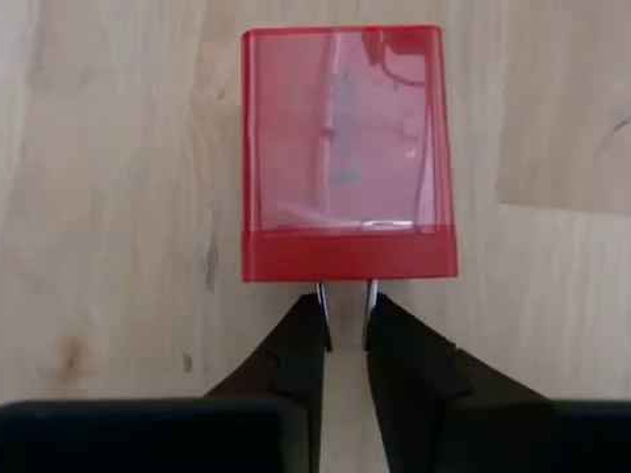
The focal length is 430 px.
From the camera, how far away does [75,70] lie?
12.5 centimetres

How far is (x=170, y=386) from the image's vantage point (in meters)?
0.114

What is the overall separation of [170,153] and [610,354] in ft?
0.456

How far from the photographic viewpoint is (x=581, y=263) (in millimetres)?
126

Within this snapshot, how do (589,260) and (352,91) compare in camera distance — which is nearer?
(352,91)

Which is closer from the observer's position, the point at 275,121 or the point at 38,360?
the point at 275,121

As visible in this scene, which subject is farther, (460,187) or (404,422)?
(460,187)

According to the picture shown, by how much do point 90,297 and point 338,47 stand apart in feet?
0.302

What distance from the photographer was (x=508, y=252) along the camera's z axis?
0.125m

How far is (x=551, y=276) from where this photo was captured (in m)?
0.124

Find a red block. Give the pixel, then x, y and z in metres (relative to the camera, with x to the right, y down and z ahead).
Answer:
(347, 150), at (0.007, -0.018, 0.088)

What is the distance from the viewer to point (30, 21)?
0.417 ft

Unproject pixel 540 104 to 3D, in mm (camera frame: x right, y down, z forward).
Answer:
(70, -41, 133)

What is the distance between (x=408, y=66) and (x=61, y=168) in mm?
100

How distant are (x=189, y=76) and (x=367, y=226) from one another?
7.9 cm

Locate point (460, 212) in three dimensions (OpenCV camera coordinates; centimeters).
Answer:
(4.2, -0.7, 12.6)

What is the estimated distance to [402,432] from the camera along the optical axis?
73 millimetres

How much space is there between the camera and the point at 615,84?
0.443 ft
